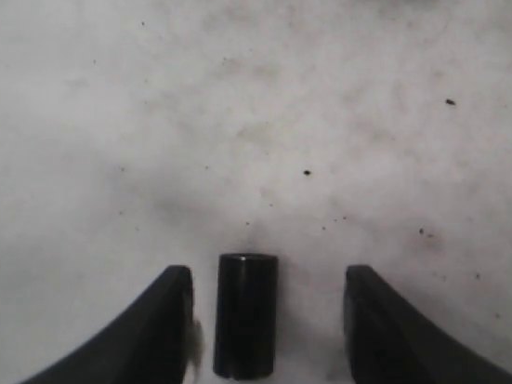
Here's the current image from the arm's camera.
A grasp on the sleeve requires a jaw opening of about 17 millimetres.
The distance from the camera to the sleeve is 128 millimetres.
